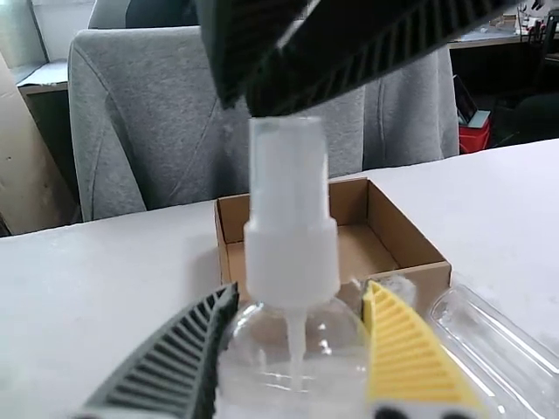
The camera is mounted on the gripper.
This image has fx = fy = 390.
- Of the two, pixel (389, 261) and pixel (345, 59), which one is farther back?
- Pixel (389, 261)
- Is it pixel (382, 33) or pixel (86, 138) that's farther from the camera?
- Pixel (86, 138)
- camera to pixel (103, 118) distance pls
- 464 mm
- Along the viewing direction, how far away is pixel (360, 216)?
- 466 mm
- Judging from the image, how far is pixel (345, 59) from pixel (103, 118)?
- 435 mm
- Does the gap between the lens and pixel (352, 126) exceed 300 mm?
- Yes
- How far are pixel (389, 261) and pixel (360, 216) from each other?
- 80 mm
